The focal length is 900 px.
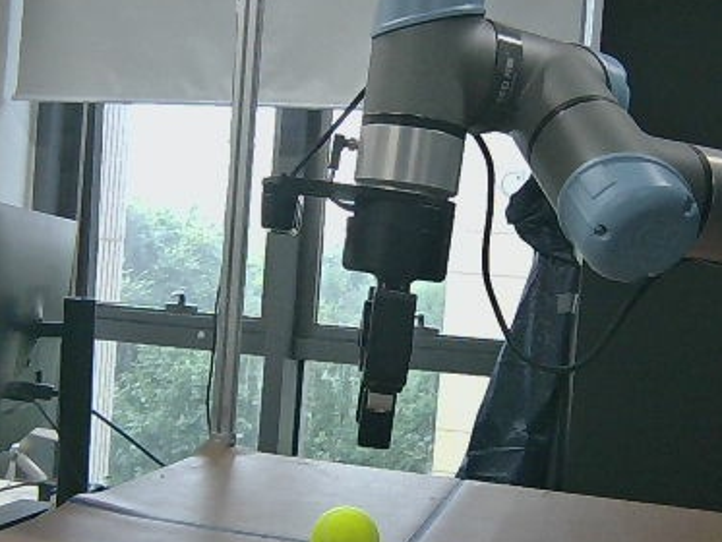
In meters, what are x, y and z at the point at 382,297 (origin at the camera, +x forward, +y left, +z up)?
(0.571, -0.014, -0.017)

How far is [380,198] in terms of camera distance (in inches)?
22.92

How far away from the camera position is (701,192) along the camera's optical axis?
1.875 ft

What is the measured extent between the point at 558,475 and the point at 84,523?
4.736 ft

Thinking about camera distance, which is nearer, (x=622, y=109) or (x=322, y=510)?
(x=622, y=109)

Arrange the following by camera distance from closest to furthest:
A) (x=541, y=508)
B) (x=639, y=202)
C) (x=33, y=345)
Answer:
(x=639, y=202), (x=541, y=508), (x=33, y=345)

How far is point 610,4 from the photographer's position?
226.7 centimetres

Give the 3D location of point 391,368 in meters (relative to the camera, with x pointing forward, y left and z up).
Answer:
(0.571, -0.020, -0.062)

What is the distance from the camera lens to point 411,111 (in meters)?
0.580

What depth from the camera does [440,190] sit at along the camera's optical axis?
1.926 ft

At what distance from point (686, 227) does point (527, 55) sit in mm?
157

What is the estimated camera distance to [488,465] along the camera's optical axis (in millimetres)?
2378

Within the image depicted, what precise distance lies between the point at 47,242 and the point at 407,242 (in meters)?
0.828

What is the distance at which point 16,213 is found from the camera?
112.8 cm

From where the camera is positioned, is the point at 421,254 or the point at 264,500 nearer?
the point at 421,254

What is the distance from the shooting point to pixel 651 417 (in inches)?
81.13

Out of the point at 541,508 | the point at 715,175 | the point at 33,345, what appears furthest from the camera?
the point at 33,345

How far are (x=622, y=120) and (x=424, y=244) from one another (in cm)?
14.9

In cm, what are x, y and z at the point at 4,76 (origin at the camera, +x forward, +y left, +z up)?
(283.6, 109.4, 59.8)

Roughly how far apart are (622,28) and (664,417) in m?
0.974

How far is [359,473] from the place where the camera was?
1315 millimetres

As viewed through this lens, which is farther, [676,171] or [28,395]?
[28,395]

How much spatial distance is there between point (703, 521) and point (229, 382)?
718 mm
